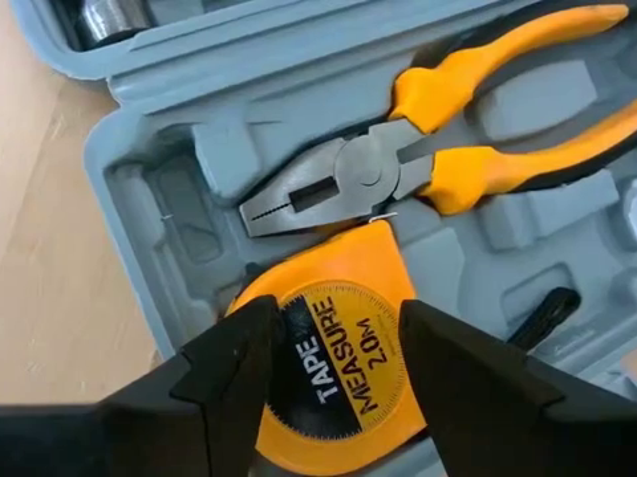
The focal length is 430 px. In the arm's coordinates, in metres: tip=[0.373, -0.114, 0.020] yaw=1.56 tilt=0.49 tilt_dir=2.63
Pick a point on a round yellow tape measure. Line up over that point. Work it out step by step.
Round yellow tape measure: pixel (335, 351)
Where the gripper would land: (344, 317)
Offset right in the image: about -0.005 m
Offset up in the image: about -0.007 m
Image right, in the arm's axes = (cos(yaw), sin(yaw)) = (cos(1.56), sin(1.56)) = (0.011, 1.000)
Image up, in the arm's axes = (-sin(yaw), cos(yaw)) = (-1.000, 0.011)
Move = offset right * image right + offset up * image up = -0.005 * (0.011, 1.000) + (-0.007) * (-1.000, 0.011) = (0.007, -0.005) m
New position = tip + move = (0.373, -0.114) + (0.007, -0.005) = (0.380, -0.119) m
Length of the move = sqrt(0.007^2 + (-0.005)^2) = 0.009 m
Lined up before moving (within 0.02 m)? 0.009 < 0.02, so yes
